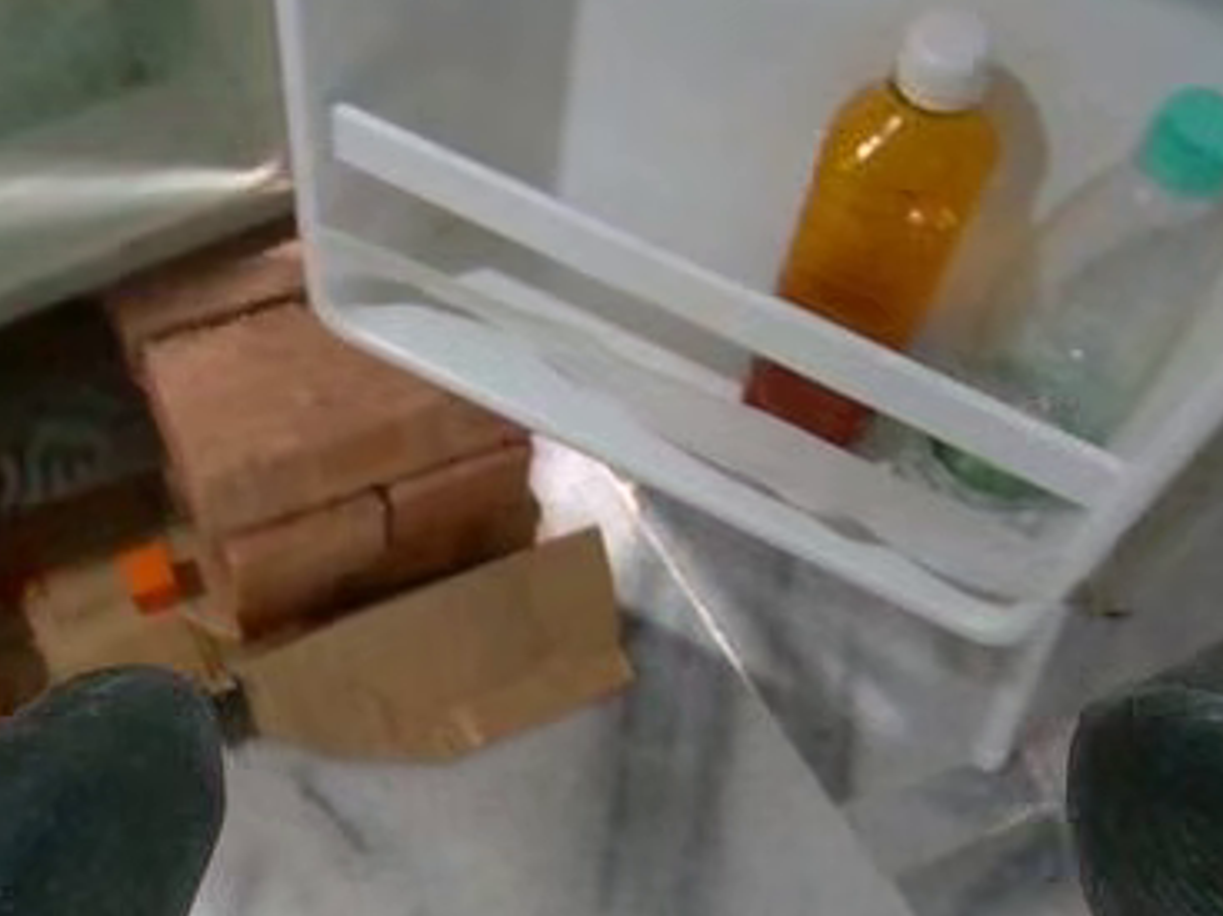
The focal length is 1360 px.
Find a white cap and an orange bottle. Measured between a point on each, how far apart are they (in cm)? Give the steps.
White cap: at (941, 64), depth ≈ 43.4 cm
Orange bottle: at (904, 164), depth ≈ 45.5 cm
Offset in the image plane ≈ 2.5 cm
Depth offset = 45.5 − 43.4 = 2.1 cm
Distance = √(offset in the image plane² + depth offset²) = √(2.5² + 2.1²) = 3.3 cm
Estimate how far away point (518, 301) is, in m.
0.558
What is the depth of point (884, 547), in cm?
55.9
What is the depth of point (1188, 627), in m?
0.922
